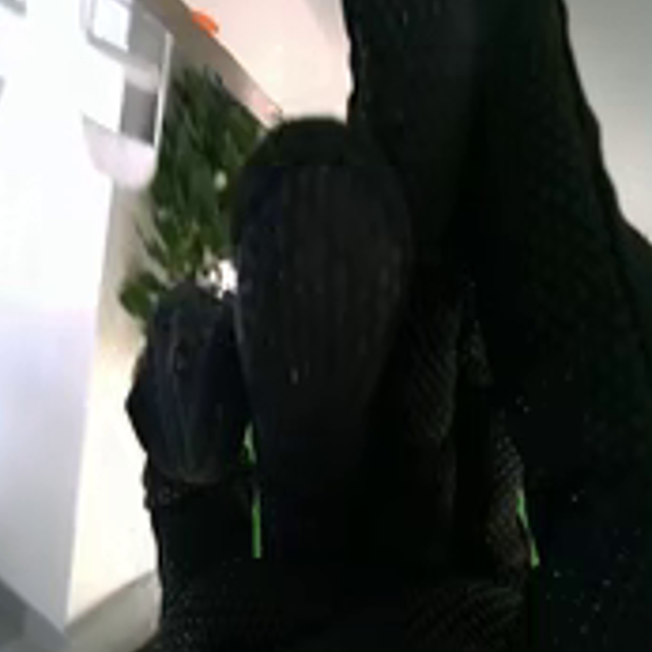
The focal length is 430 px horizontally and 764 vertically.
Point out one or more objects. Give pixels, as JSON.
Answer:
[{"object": "leafy flower", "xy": [205, 171]}]

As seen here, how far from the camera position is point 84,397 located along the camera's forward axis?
2.577 metres

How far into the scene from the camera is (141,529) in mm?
3045

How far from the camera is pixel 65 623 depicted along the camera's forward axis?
264.6cm

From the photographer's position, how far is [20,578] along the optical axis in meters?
2.750

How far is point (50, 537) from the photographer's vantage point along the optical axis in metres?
2.675
